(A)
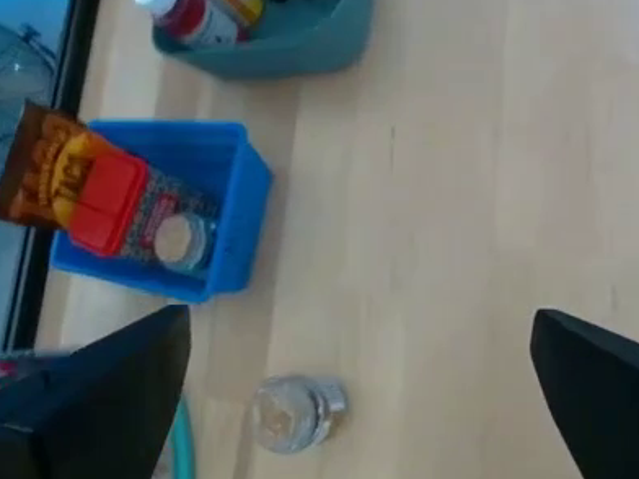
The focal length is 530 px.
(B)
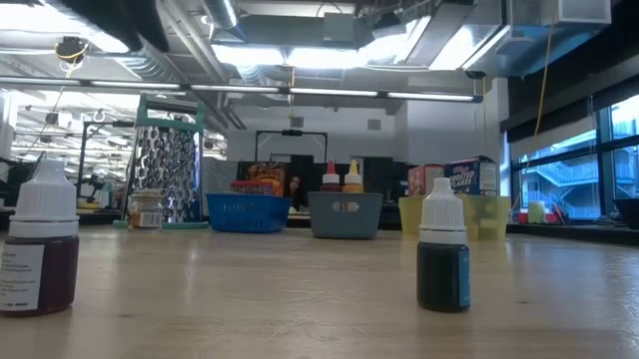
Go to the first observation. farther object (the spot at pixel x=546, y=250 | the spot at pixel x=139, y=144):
The spot at pixel x=139, y=144.
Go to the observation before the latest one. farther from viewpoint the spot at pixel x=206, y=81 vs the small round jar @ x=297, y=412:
The spot at pixel x=206, y=81.
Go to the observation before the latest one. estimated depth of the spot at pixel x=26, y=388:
0.068 meters.
